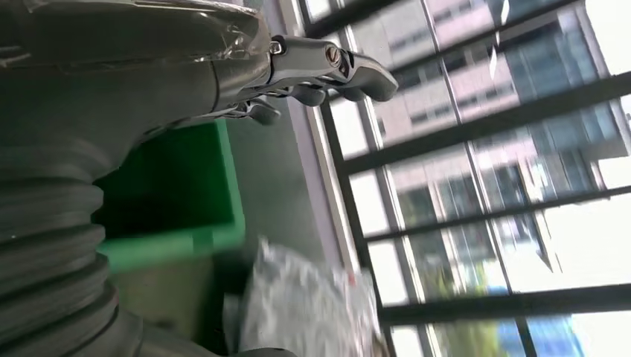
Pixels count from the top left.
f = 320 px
(1) How far is the box @ (178, 209) from me, looking through this camera?
Solution: 321 mm.
(2) How far is the spot at (178, 165) from me, looking through this camera?
Solution: 321 mm.
